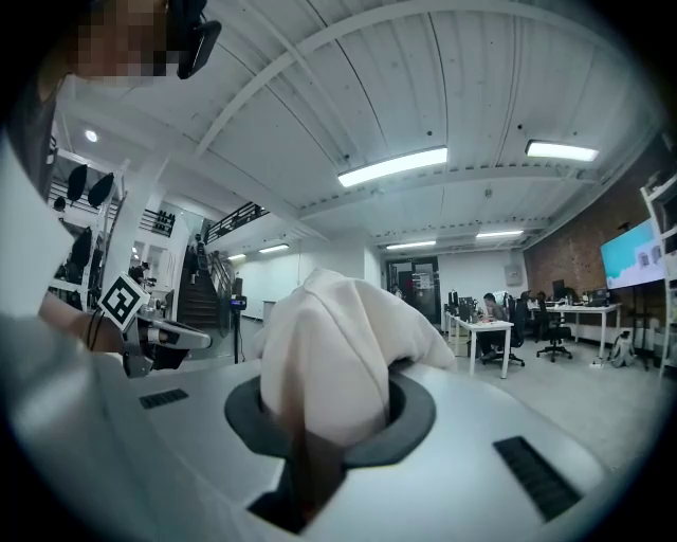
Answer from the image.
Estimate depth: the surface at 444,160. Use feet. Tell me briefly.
4.2 ft, roughly.
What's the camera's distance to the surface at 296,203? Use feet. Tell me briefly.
It's 9.7 ft away.
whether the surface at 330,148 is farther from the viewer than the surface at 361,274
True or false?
False.
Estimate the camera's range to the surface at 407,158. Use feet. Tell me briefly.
Depth: 4.4 ft.
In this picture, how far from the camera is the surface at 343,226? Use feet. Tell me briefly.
12.8 ft, roughly.
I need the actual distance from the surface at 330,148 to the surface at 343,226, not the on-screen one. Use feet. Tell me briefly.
Around 7.3 ft, point to point.
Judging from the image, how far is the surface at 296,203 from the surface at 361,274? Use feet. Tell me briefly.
I get 6.8 ft.
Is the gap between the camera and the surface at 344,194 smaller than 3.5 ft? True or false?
False.
